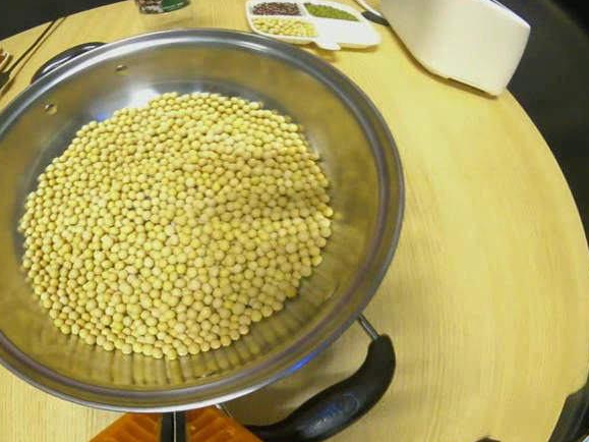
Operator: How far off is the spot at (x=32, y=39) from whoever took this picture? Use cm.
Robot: 41.9 centimeters
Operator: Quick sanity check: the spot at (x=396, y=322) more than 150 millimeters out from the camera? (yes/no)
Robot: yes
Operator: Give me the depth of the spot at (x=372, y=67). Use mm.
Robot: 337 millimeters
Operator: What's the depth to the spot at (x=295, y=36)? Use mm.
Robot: 340 millimeters
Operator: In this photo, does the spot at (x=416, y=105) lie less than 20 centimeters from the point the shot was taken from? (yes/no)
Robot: no
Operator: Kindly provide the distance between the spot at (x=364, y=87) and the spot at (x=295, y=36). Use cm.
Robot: 10.7 centimeters
